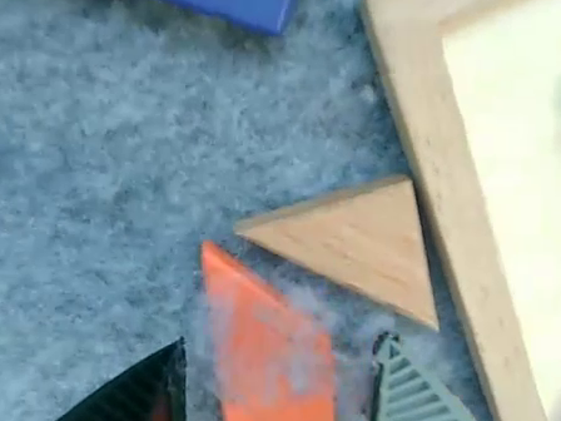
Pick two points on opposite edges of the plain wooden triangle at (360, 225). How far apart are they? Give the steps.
True size ≈ 2.1 cm
Opposite edges: (334, 281), (382, 179)
Size in the image = √((382 − 334)² + (281 − 179)²) = 113 px
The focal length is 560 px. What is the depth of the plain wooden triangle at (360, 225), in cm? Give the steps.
Depth = focal length × true size ÷ size in the image = 560 × 2.1 ÷ 113 = 10.4 cm
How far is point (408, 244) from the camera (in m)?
0.107
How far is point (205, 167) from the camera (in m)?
0.110
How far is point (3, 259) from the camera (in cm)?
11.9
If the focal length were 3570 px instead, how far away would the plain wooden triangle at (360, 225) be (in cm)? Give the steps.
Depth = focal length × true size ÷ size in the image = 3570 × 2.1 ÷ 113 = 66.3 cm
